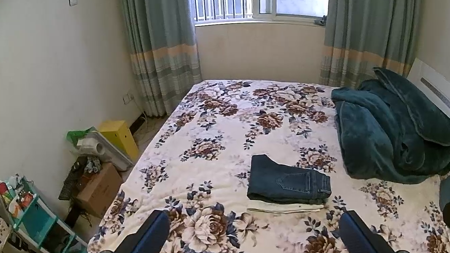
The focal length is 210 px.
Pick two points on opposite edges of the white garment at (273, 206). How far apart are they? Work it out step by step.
True span ~ 28.9 cm
Opposite edges: (247, 205), (320, 210)
Span in the image = sqrt((320 - 247)**2 + (210 - 205)**2) = 73 px
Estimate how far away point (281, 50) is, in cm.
167.3
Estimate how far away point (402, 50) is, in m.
1.299
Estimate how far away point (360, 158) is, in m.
0.858
